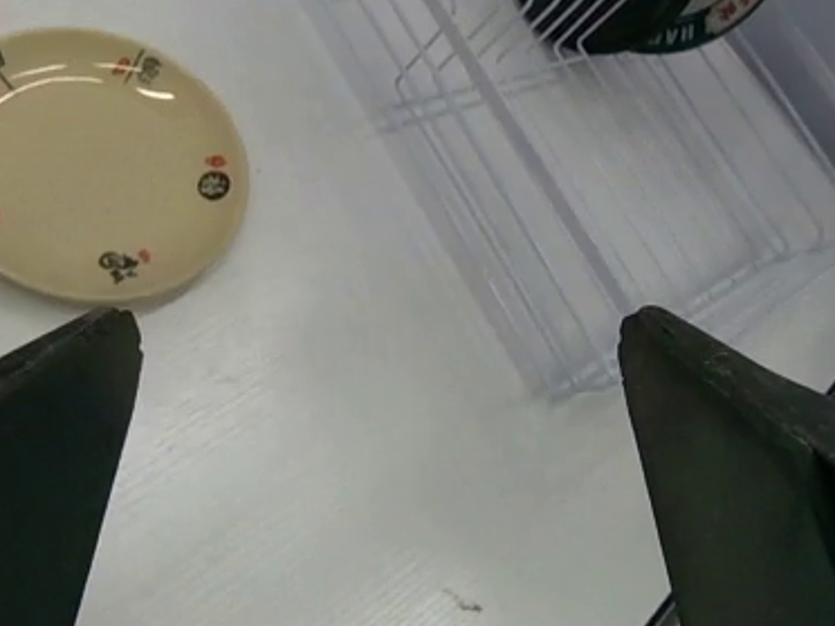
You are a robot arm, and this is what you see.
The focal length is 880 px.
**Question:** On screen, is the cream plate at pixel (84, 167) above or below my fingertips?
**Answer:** Above.

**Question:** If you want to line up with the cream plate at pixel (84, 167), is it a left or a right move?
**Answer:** Left.

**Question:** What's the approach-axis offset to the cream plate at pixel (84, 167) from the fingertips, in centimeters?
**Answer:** About 20.8 centimeters.

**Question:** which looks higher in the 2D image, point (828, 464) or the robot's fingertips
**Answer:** The robot's fingertips.

